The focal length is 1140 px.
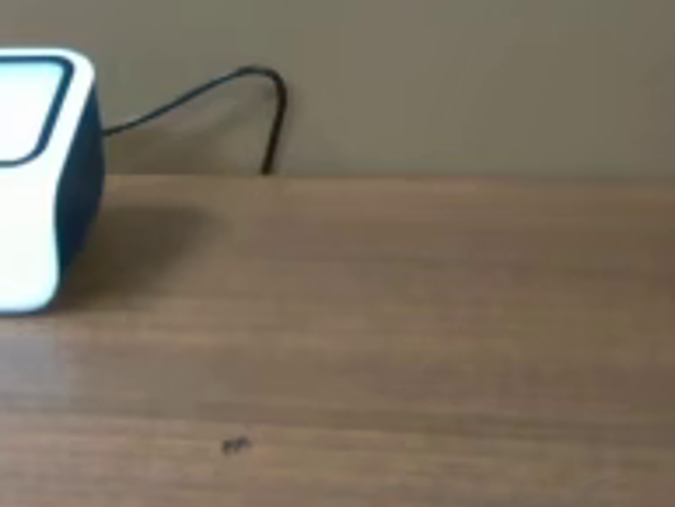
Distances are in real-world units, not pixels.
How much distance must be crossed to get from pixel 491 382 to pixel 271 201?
0.20 meters

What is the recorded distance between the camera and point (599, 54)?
0.60 metres

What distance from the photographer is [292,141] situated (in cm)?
64.6

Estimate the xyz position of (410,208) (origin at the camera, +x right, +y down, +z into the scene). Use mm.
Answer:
(40, -24, 600)

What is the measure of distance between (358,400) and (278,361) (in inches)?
1.72

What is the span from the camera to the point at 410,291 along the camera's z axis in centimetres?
52.4

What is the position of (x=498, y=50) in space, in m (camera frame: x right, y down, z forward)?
(0.087, -0.109, 0.603)

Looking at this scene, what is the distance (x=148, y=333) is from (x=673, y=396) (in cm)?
22.2

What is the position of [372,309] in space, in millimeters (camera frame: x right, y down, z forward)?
(16, 25, 510)

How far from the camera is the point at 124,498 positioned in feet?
1.33

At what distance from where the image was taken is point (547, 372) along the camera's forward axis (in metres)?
0.46

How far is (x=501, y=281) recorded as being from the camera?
0.53 m

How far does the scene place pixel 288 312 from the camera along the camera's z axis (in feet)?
1.67

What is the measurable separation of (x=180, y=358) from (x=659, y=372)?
19.8 centimetres

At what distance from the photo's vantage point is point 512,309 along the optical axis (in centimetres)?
50.4

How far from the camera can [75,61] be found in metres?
0.56
